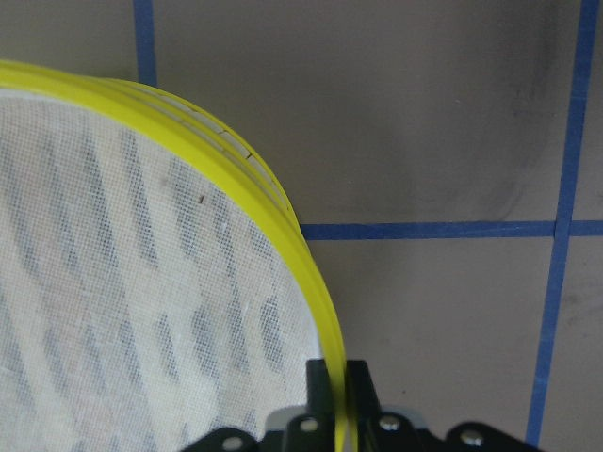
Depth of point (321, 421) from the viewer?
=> 11.3 cm
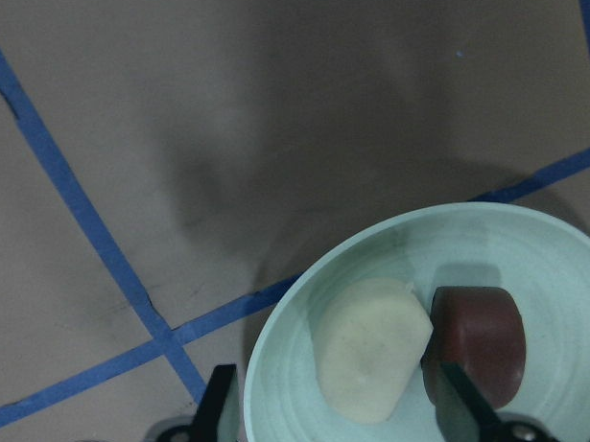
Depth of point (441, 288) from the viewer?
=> 21.5 cm
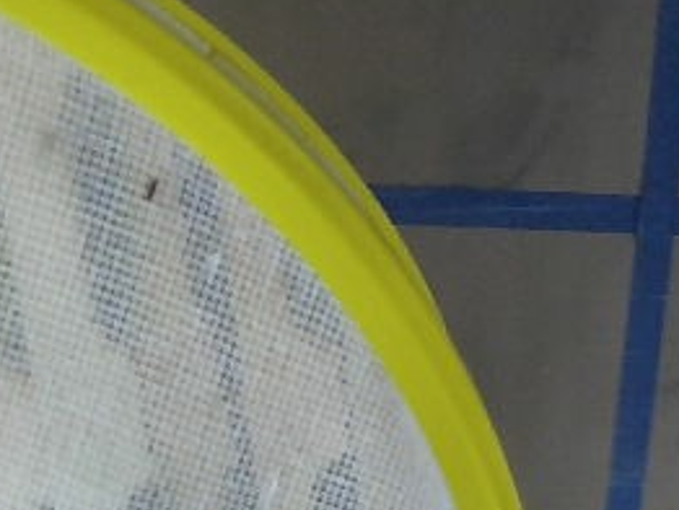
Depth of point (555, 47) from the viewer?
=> 28.3 cm
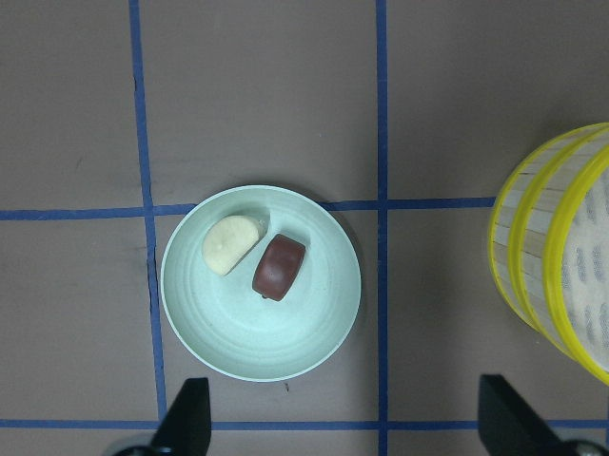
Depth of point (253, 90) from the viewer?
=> 43.8 cm
